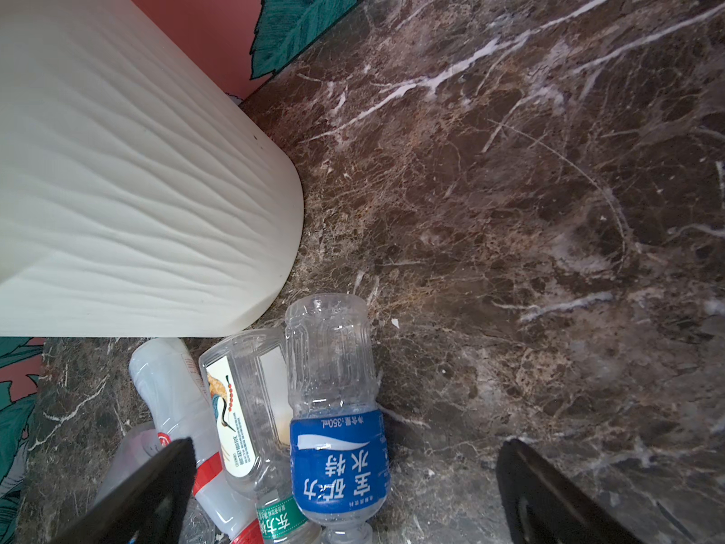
1. Guess how far point x=591, y=206 is from the lens. Answer in inches. Reply in plain English.
About 7.7 inches.
2. When you look at this picture and think about how far things are from the camera, which would you say is nearer, point x=378, y=150 or the blue-labelled bottle at x=336, y=452? Reply in plain English.
Closer: the blue-labelled bottle at x=336, y=452
3. Find which of point x=608, y=256 and point x=1, y=36 lies farther from the camera. Reply in plain English.
Point x=608, y=256.
4. Compute the depth of point x=392, y=295 in camera coordinates. Answer in inches. Reply in plain English.
About 9.6 inches.
5. How far is it from the blue-labelled bottle at x=336, y=452 over to point x=1, y=36, in inches? Reply in plain English.
~9.2 inches
6. For my depth test, please say which of point x=89, y=37 and point x=23, y=464 is the farther object. Reply in plain English.
Point x=23, y=464 is deeper.
